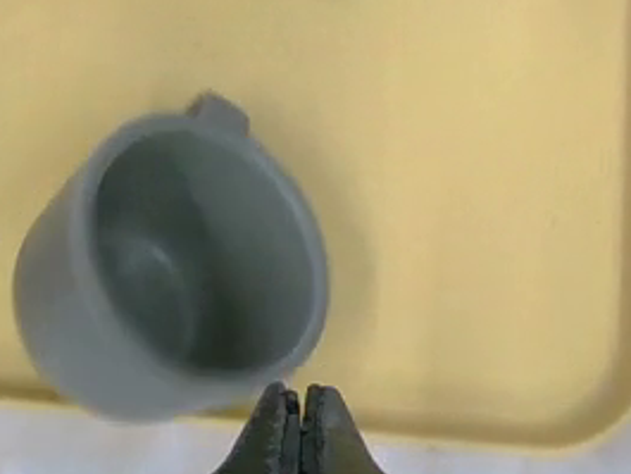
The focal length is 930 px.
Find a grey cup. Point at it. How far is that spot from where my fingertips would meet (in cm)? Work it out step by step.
Where the fingertips would meet: at (306, 412), depth ~ 14.9 cm
Grey cup: at (175, 272), depth ~ 24.3 cm
Ahead = object depth - fingertip depth = 24.3 - 14.9 = 9.4 cm
Right of the fingertips ~ -3.4 cm
Down from the fingertips ~ -2.4 cm
Straight-line distance = sqrt(ahead**2 + right**2 + down**2) = sqrt(9.4**2 + (-3.4)**2 + (-2.4)**2) = 10.3 cm
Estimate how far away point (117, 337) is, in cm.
18.7
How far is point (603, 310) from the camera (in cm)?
27.6
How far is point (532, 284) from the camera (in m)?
0.274
